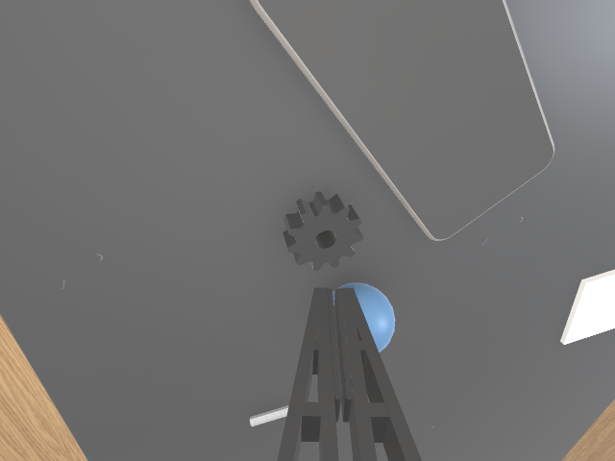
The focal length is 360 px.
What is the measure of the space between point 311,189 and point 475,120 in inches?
3.07

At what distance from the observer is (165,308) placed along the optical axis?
0.189 meters

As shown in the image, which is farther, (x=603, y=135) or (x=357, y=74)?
(x=603, y=135)

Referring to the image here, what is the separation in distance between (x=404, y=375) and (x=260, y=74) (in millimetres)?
235

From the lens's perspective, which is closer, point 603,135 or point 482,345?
point 603,135

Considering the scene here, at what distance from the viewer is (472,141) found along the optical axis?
0.536 feet

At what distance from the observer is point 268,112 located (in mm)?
145

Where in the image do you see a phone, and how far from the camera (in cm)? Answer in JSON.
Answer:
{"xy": [424, 96], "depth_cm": 14.7}

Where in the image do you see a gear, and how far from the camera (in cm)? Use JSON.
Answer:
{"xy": [317, 223], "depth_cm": 16.3}

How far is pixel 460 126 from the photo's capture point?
0.158 meters

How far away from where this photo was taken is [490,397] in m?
0.323

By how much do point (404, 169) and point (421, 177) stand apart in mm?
11

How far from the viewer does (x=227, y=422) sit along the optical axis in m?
0.256

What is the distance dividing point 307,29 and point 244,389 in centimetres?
21.5

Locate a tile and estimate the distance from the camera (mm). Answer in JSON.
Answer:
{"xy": [592, 308], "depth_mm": 271}

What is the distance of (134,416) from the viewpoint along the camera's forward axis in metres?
0.231

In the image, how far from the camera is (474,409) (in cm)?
33.0

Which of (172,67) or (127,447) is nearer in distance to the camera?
(172,67)

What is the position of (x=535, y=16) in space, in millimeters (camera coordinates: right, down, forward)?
(93, -88, 147)

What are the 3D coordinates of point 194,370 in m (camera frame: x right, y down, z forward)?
(-0.069, 0.085, 0.219)
